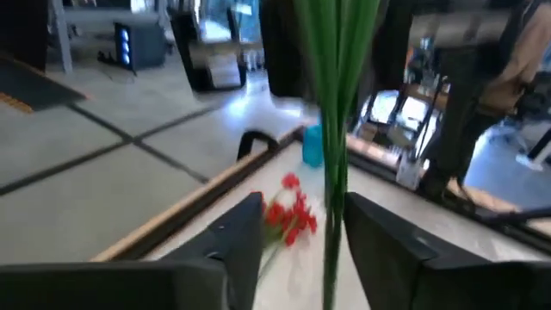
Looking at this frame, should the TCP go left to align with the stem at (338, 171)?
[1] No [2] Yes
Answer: 1
